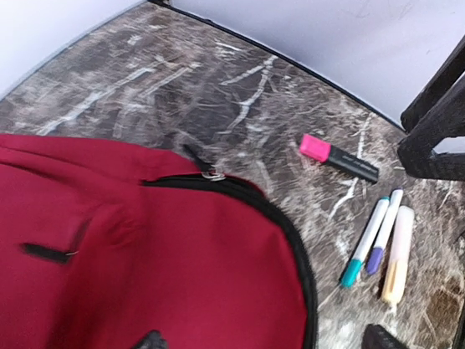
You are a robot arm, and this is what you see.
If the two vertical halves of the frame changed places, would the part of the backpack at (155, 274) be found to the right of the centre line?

Yes.

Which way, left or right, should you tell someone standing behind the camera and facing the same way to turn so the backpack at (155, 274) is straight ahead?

Left.

